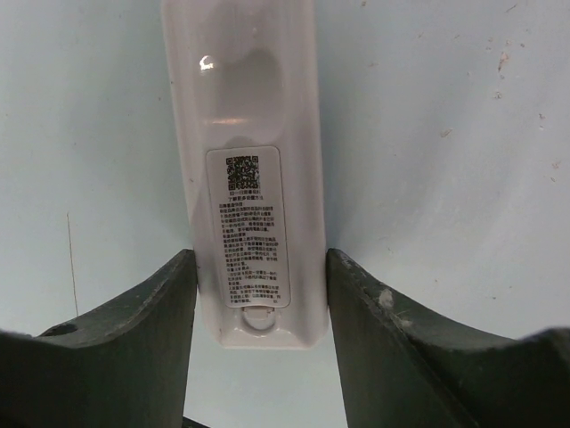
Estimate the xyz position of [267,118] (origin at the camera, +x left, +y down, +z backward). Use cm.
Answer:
(0.6, -2.9, -11.7)

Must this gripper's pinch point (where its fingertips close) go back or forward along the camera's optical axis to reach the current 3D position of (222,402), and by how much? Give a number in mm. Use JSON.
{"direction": "forward", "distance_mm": 19}

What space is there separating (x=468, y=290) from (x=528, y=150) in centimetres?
5.5

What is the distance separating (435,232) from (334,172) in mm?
44

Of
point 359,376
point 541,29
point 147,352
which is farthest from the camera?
point 541,29

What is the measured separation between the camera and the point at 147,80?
138 mm

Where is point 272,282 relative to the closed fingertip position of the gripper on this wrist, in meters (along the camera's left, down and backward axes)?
(-0.004, 0.005, 0.020)

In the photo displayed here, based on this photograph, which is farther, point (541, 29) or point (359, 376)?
point (541, 29)

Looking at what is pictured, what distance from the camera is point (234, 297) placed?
131mm

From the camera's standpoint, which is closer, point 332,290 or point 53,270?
point 332,290

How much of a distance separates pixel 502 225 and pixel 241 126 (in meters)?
0.10

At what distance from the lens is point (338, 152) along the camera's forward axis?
14.0 cm

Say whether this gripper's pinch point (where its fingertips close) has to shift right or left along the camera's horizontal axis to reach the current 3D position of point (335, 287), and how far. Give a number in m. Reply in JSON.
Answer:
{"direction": "right", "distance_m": 0.026}

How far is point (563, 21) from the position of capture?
0.13m

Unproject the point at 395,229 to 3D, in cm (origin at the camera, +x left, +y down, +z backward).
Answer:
(-4.1, 0.6, -14.6)

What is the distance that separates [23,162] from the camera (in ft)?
0.48

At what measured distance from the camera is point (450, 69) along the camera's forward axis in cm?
13.2

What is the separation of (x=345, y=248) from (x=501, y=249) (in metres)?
0.06

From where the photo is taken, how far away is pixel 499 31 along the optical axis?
129mm

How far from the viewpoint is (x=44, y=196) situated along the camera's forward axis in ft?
0.49

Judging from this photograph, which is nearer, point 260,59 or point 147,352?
point 147,352

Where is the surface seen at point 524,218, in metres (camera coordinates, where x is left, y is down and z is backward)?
(-0.086, 0.001, -0.142)

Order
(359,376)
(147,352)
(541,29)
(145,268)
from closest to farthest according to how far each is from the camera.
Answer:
(147,352), (359,376), (541,29), (145,268)

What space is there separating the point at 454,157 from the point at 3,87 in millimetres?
171

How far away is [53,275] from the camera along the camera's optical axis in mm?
159

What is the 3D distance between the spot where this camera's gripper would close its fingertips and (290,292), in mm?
24

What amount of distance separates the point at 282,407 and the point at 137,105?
0.457 ft
